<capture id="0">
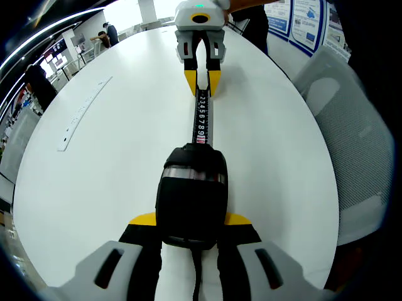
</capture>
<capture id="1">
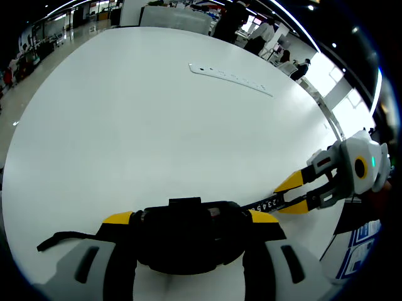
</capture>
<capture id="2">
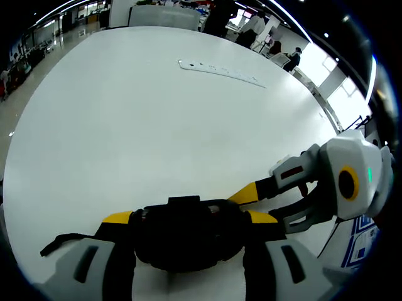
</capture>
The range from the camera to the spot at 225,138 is 0.21 metres.
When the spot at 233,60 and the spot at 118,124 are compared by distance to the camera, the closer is the spot at 118,124.
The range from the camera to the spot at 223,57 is 0.40 metres.
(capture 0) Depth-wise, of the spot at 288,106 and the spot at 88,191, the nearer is the spot at 88,191.
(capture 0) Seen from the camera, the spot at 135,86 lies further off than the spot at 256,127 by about 0.07 metres.
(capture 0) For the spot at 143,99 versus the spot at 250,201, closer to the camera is the spot at 250,201.
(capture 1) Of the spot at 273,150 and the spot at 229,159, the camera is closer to the spot at 229,159.
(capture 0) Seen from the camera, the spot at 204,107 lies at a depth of 0.21 metres.
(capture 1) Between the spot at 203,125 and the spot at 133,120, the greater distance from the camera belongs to the spot at 203,125.
